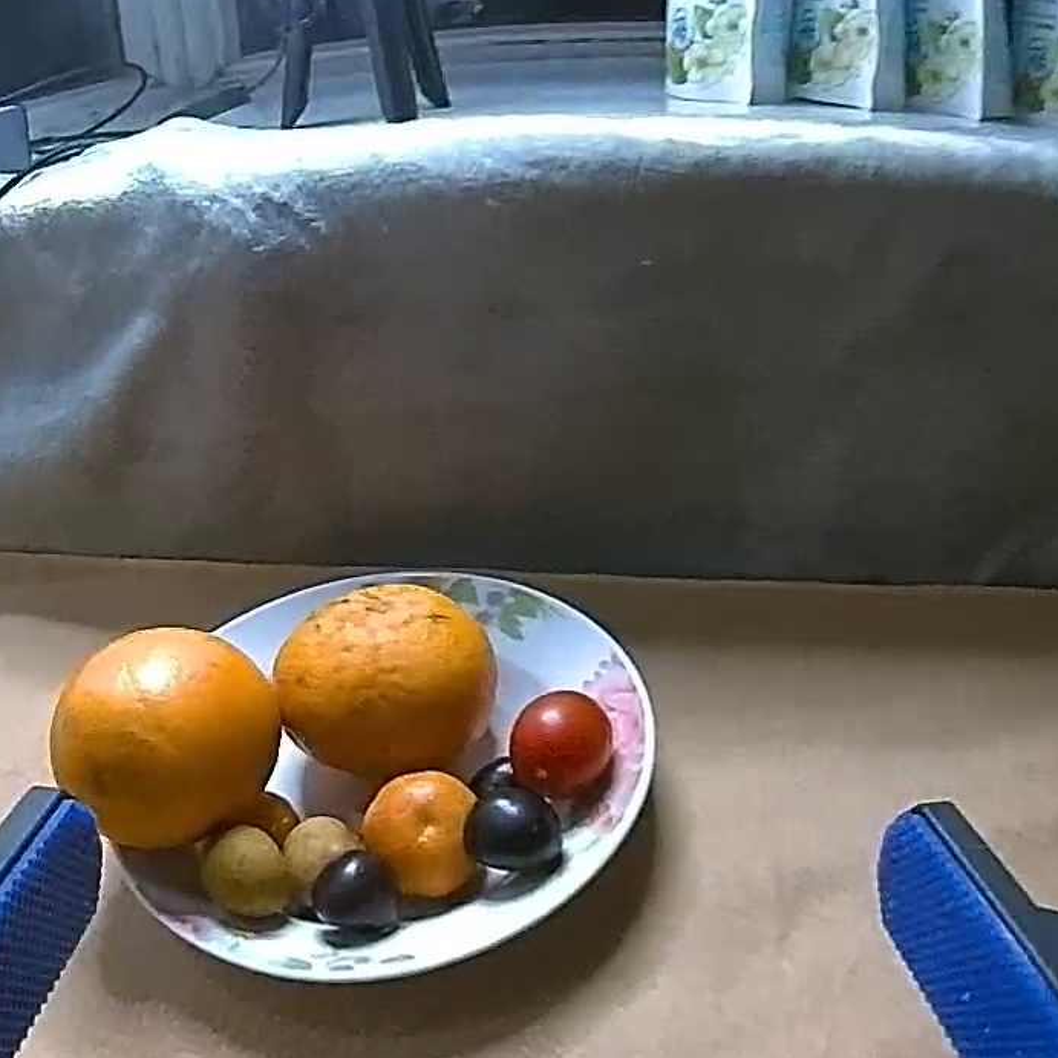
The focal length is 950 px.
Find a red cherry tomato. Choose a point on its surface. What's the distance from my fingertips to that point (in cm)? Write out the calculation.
Where the fingertips would meet: pixel (490, 796), depth ≈ 12.9 cm
Red cherry tomato: pixel (565, 732), depth ≈ 26.9 cm
Forward = object depth - fingertip depth = 26.9 - 12.9 = 14.0 cm
Right of the fingertips ≈ 2.3 cm
Down from the fingertips ≈ 2.0 cm
Distance = √(forward² + right² + down²) = √(14.0² + 2.3² + 2.0²) = 14.3 cm
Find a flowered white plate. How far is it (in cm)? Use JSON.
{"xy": [548, 642], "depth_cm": 33.3}
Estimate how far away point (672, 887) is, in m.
0.264
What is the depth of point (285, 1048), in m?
0.228
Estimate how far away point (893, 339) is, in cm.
30.2
